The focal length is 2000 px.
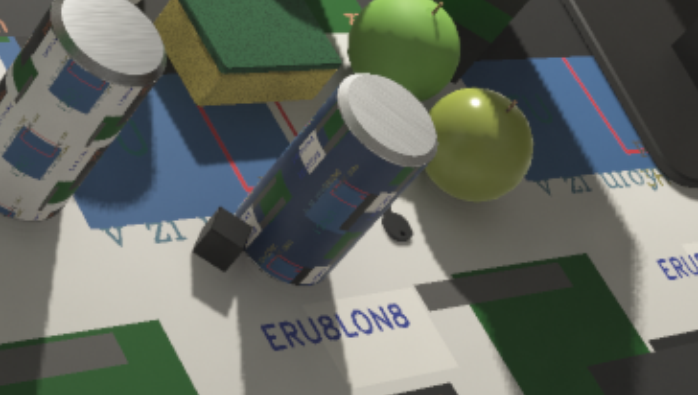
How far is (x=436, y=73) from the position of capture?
1.291 metres

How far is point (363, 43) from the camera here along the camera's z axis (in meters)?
1.291

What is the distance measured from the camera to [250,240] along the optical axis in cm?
114.5

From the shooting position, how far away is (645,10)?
1.587 metres

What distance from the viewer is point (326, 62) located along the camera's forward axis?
1253 millimetres

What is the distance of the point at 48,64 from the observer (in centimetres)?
100.1

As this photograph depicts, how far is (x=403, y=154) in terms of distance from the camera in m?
1.087

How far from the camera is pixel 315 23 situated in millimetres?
1273
